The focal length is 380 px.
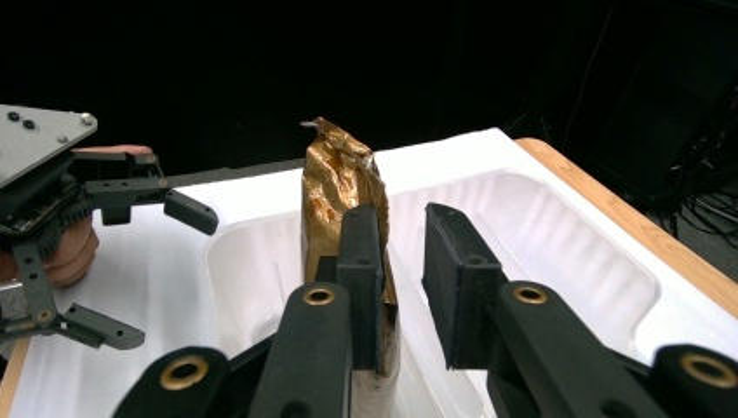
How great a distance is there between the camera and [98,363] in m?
0.252

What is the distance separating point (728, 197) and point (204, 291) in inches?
81.58

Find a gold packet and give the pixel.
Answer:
[340, 187]

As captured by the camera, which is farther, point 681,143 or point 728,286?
point 681,143

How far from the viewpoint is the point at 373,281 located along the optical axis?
0.074 metres

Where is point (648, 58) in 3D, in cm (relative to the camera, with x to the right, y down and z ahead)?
(91.6, -49.2, 122.8)

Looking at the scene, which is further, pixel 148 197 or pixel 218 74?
pixel 218 74

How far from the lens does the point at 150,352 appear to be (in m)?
0.260

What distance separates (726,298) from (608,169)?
1311 millimetres

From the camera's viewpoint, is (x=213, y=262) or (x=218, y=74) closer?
(x=213, y=262)

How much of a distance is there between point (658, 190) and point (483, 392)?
150.9 centimetres

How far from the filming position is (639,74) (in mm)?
1265

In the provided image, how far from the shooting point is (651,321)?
0.295 m

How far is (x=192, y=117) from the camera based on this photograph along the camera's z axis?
104.3 cm

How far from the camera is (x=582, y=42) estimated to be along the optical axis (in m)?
1.191

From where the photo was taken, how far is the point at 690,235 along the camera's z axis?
138.6 centimetres

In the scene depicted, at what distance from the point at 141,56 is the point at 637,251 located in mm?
1052

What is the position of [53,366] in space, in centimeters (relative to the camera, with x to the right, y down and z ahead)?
(-20.8, 10.4, 24.8)
